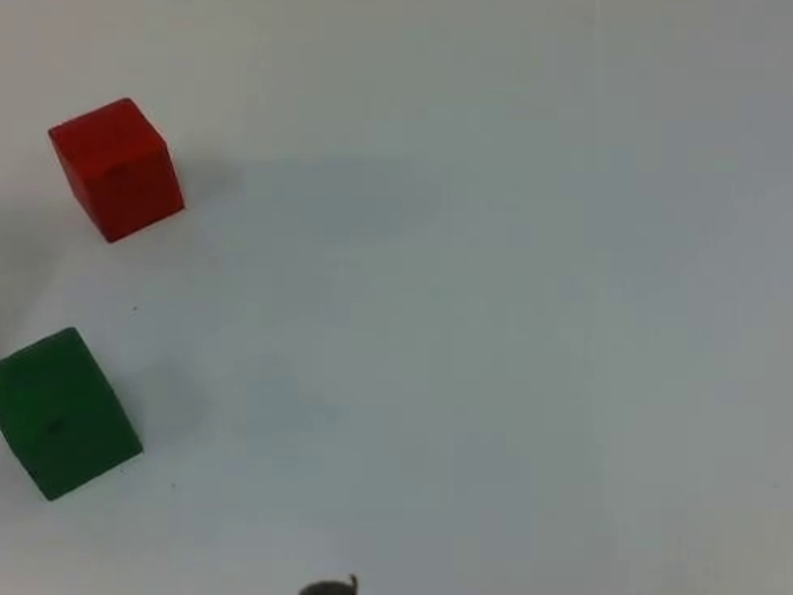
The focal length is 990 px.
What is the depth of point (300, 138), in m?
0.605
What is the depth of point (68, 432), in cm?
43.7
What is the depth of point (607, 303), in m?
0.520
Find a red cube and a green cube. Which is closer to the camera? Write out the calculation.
Red cube: pixel (119, 166), depth ≈ 52.5 cm
Green cube: pixel (55, 414), depth ≈ 43.2 cm
Depths: 43.2 < 52.5
Closer to the camera: green cube
